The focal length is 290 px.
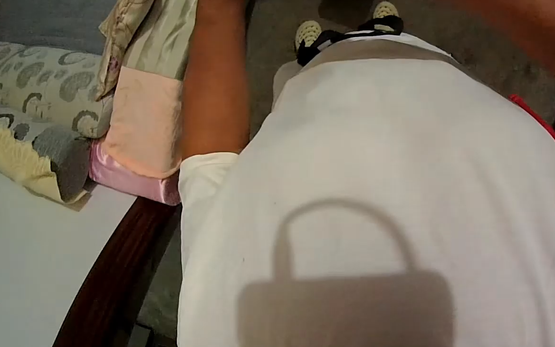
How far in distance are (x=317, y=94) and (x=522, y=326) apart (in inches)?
9.35

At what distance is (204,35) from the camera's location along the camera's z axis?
0.260m

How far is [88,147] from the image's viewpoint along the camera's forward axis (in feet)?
2.688

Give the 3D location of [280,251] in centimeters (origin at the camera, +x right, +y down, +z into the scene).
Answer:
(0.1, 4.9, 18.0)

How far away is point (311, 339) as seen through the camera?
0.453 feet

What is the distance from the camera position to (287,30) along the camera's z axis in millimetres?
1171

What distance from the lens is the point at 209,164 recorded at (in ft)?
1.048

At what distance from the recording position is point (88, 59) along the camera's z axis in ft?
2.839

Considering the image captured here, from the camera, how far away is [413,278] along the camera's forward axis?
125 mm

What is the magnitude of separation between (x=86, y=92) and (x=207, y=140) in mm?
714

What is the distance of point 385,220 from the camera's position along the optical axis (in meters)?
0.151

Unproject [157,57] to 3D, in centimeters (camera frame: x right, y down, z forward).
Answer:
(-32.7, -30.7, 69.5)

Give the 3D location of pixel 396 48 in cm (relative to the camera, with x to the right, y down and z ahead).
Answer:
(12.6, -13.9, 28.2)

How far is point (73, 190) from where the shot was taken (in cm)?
77.6

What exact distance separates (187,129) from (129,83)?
0.555 meters
